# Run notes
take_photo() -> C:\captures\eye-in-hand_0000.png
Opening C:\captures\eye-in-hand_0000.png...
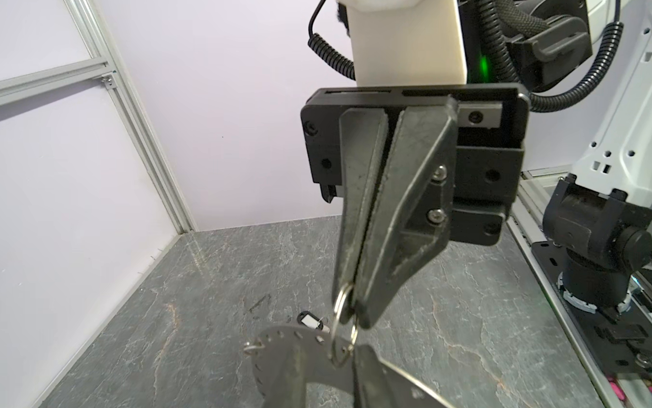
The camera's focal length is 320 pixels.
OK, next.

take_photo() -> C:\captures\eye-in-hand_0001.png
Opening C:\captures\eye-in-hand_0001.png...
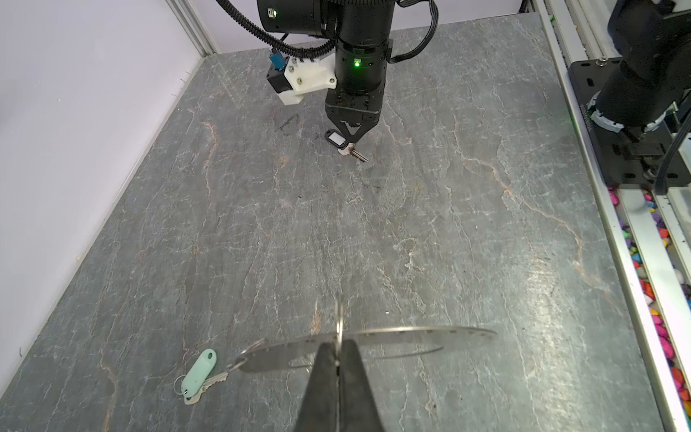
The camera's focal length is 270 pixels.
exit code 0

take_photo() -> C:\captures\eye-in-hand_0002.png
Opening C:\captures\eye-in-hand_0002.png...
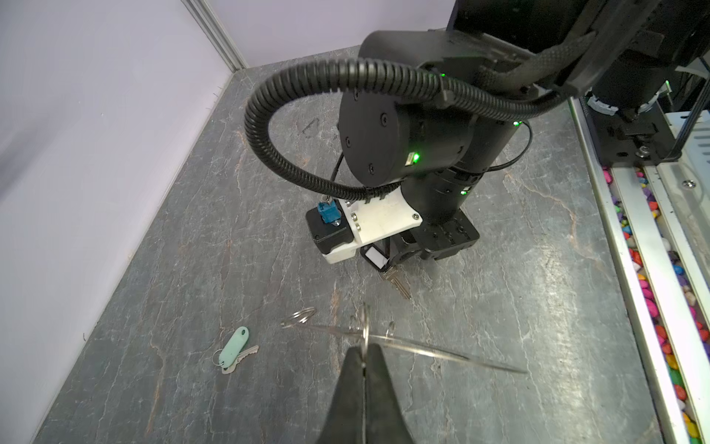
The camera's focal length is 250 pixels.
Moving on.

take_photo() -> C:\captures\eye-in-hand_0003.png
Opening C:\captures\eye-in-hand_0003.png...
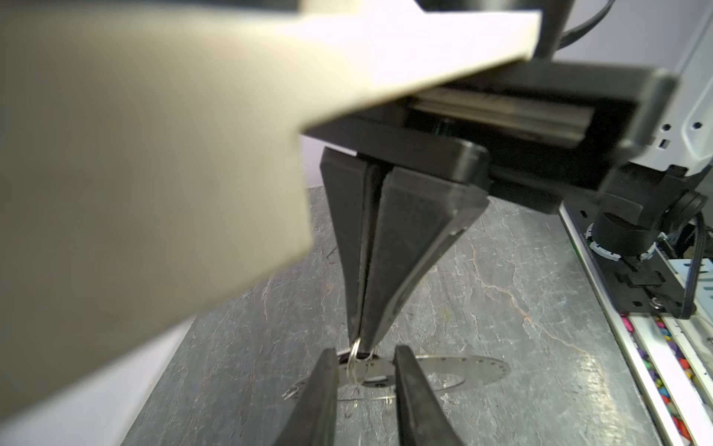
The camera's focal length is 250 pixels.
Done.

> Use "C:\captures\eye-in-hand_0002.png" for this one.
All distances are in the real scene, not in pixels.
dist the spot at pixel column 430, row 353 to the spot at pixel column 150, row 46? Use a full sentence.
As the crow flies, the spot at pixel column 430, row 353 to the spot at pixel column 150, row 46 is 74.7 cm.
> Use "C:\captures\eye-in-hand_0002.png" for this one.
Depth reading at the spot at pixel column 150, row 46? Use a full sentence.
In camera coordinates, the spot at pixel column 150, row 46 has a depth of 52.4 cm.
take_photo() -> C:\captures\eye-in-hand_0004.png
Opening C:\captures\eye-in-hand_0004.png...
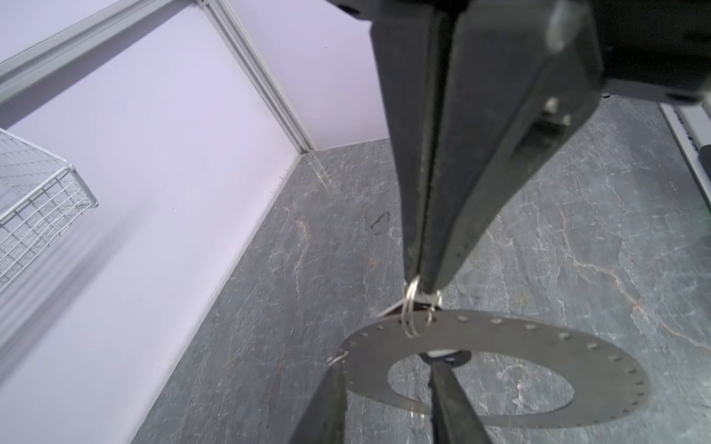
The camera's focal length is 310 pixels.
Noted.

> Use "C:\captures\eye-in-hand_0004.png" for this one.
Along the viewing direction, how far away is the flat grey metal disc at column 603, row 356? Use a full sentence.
The distance from the camera to the flat grey metal disc at column 603, row 356 is 9.7 cm.
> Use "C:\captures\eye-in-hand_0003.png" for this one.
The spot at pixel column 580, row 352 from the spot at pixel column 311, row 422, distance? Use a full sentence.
As the crow flies, the spot at pixel column 580, row 352 to the spot at pixel column 311, row 422 is 38.2 cm.
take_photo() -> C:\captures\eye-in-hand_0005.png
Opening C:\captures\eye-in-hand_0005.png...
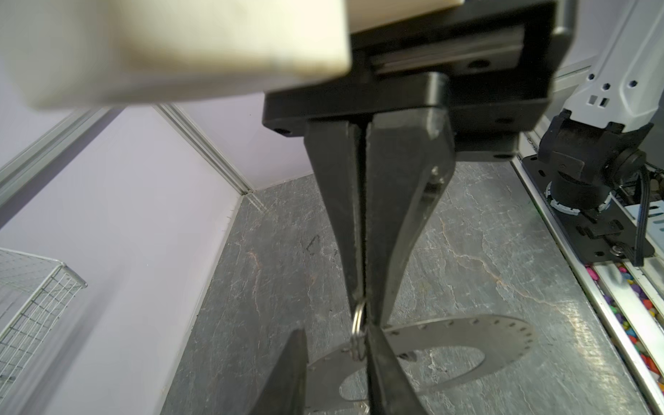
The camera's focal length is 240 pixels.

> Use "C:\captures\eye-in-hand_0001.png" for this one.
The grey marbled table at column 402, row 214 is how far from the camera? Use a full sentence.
The depth of the grey marbled table at column 402, row 214 is 36.1 cm.
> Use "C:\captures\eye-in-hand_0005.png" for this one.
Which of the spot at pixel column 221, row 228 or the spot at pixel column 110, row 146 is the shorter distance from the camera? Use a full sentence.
Checking the spot at pixel column 221, row 228 against the spot at pixel column 110, row 146, the one with less depth is the spot at pixel column 110, row 146.
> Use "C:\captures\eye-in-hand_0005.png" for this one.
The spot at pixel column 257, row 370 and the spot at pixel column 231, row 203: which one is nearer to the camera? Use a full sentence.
Comparing the spot at pixel column 257, row 370 and the spot at pixel column 231, row 203, the smaller distance from the camera belongs to the spot at pixel column 257, row 370.
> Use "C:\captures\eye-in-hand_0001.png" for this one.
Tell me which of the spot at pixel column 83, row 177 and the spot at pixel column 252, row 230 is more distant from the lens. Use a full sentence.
Comparing the spot at pixel column 83, row 177 with the spot at pixel column 252, row 230, the object at greater depth is the spot at pixel column 83, row 177.
